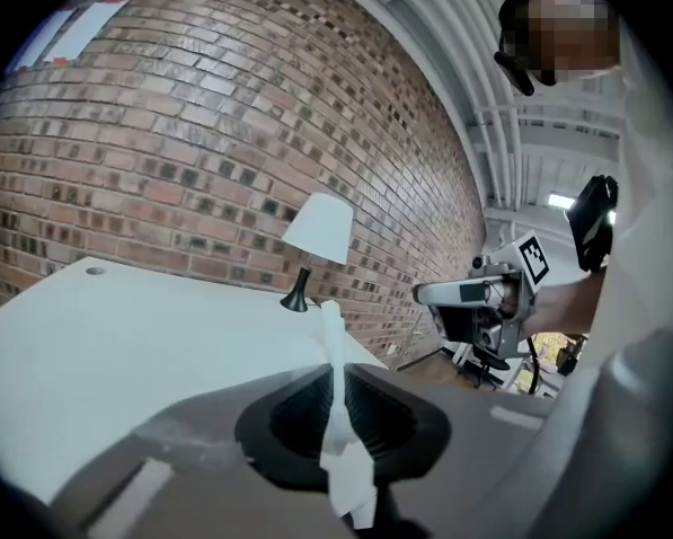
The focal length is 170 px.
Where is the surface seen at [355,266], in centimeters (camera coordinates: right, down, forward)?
(9.4, -1.4, 82.5)

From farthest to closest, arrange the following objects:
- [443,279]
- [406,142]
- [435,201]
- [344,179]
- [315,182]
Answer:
[443,279] → [435,201] → [406,142] → [344,179] → [315,182]

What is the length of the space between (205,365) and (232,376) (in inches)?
1.78

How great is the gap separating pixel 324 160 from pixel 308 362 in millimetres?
654

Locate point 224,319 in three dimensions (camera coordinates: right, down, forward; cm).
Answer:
(-24.9, 11.1, 32.9)

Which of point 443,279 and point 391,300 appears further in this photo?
point 443,279

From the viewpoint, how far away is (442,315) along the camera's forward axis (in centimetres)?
20.5

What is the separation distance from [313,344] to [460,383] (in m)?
2.549

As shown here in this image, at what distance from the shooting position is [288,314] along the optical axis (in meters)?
0.487

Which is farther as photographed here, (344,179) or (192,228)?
(344,179)

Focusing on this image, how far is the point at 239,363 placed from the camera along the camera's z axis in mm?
233

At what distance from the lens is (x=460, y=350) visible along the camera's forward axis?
2342mm

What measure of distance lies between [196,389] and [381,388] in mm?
239

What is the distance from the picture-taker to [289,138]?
1.599 feet

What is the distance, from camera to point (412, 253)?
1089mm

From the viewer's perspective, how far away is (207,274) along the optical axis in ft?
1.531

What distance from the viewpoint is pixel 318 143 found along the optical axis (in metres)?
0.549

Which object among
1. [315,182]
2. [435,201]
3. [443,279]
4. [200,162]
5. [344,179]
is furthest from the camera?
[443,279]

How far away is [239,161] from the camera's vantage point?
430 mm

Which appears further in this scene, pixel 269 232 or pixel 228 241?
pixel 269 232

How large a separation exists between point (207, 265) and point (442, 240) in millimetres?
1600

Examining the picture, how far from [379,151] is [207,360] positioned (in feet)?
3.110

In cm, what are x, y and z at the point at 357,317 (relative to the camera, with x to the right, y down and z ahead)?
(12.4, 27.5, 95.0)
